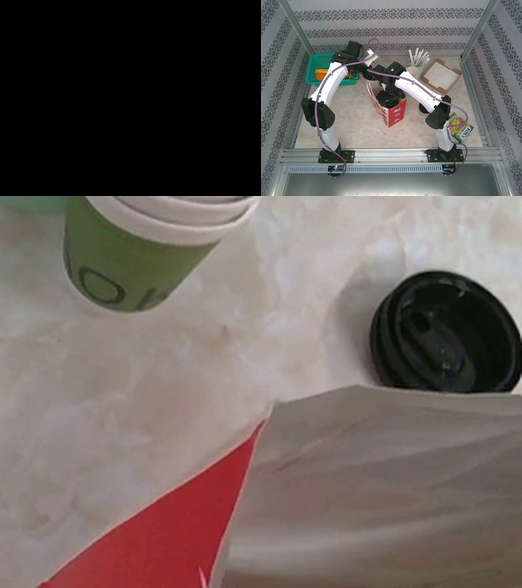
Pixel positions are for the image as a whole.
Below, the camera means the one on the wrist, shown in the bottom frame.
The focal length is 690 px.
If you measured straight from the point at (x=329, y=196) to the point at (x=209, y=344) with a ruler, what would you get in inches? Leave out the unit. 5.7
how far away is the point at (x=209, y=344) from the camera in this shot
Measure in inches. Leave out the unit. 15.9
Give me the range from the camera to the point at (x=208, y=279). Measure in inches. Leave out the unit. 16.5
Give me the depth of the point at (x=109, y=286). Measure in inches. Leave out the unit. 13.7
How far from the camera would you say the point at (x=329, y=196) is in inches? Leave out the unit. 18.8
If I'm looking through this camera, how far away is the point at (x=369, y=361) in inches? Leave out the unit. 17.5
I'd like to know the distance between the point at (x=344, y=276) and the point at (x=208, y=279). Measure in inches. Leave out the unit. 3.7
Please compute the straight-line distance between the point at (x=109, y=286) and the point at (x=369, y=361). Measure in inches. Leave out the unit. 6.9
